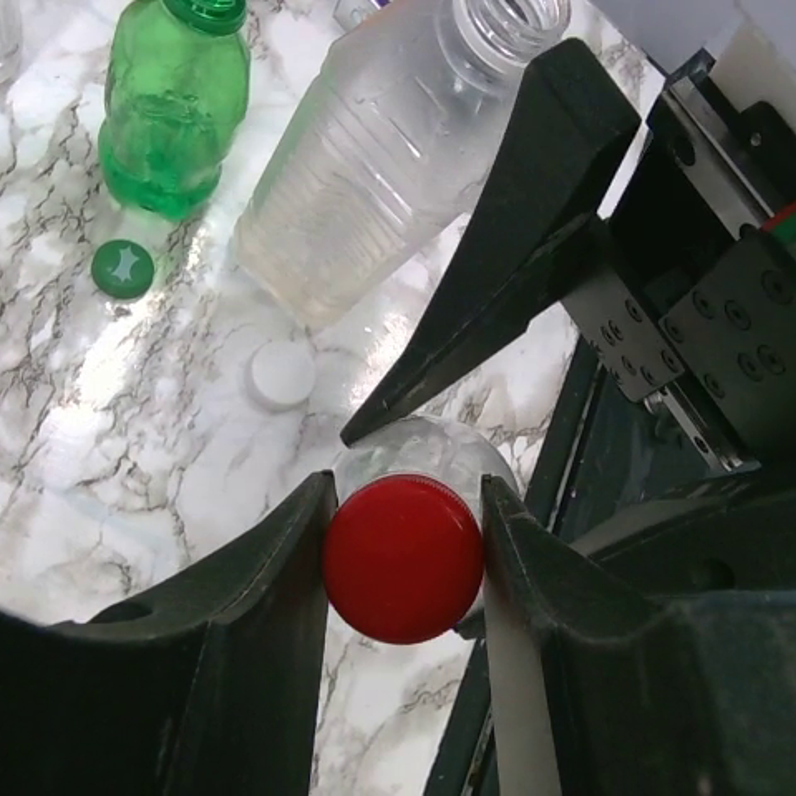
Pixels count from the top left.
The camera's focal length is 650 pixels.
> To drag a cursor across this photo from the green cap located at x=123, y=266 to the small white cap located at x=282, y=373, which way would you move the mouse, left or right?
Right
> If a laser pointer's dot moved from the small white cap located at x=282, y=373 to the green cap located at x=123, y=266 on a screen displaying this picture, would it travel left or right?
Left
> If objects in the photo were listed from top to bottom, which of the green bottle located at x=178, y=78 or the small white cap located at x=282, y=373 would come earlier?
The green bottle
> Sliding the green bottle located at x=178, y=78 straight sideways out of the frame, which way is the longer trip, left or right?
Right
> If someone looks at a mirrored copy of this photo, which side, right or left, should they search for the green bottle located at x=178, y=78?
Right
